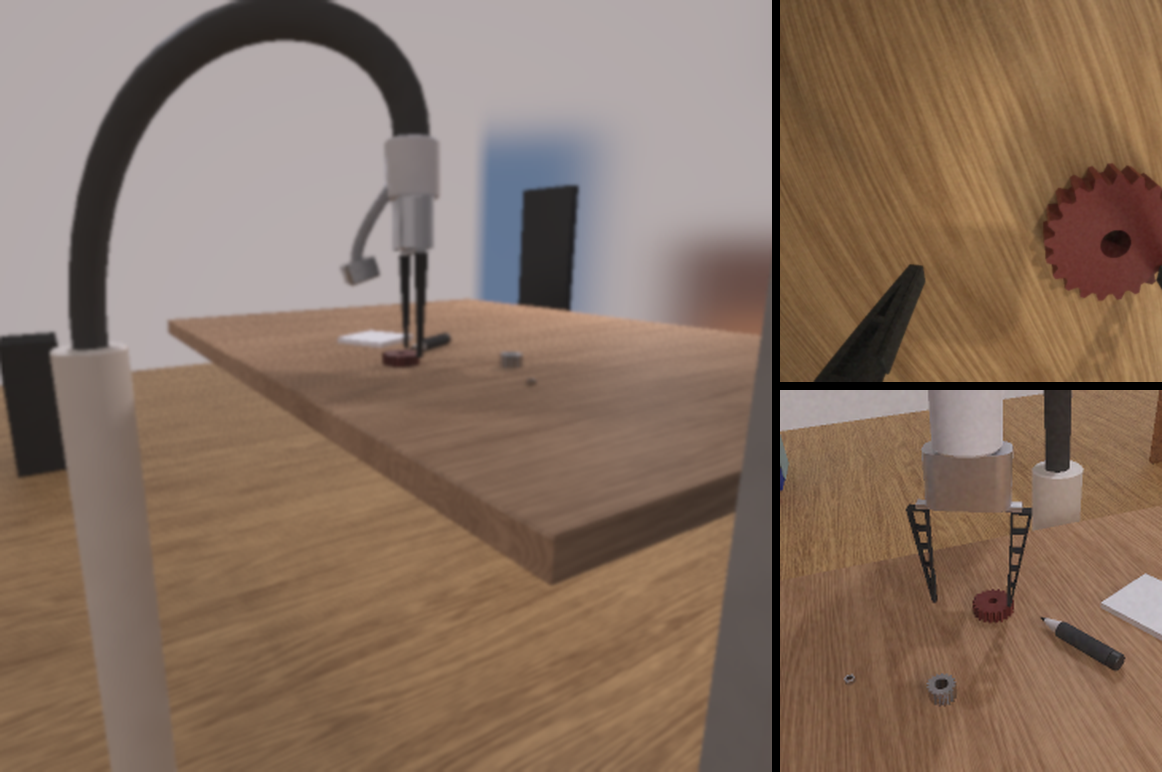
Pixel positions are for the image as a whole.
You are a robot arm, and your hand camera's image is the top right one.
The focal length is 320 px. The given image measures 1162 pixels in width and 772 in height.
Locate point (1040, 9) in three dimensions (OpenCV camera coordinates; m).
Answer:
(0.020, -0.057, 0.087)

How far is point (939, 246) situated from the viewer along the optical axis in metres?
0.121

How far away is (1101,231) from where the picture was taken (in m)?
0.092

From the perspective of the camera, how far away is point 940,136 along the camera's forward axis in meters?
0.107

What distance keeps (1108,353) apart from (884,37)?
0.534 ft

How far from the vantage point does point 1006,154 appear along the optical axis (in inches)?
4.12

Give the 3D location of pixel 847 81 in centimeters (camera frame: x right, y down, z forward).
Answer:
(-4.6, -3.9, 10.7)

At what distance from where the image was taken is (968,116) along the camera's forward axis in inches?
4.05

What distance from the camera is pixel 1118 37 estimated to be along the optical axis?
0.278ft

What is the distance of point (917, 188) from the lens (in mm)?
115

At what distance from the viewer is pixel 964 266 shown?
12.2 cm

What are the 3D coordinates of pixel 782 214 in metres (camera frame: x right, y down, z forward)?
(-0.090, 0.011, 0.133)

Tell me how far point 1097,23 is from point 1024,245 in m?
0.081

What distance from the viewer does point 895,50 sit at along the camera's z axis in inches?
3.93
